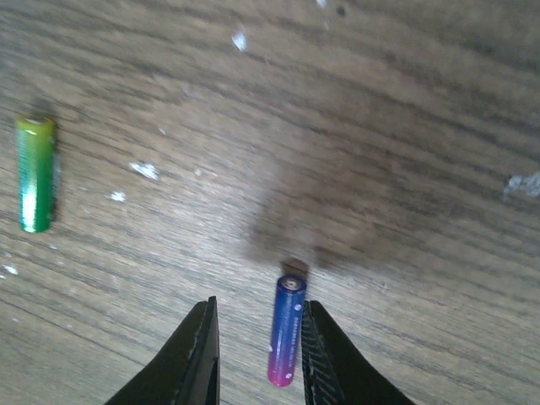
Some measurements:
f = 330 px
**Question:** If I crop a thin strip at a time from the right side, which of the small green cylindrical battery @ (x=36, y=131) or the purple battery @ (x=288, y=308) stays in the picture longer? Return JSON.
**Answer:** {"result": "the small green cylindrical battery"}

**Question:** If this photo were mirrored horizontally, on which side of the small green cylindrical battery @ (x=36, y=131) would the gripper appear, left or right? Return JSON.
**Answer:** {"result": "left"}

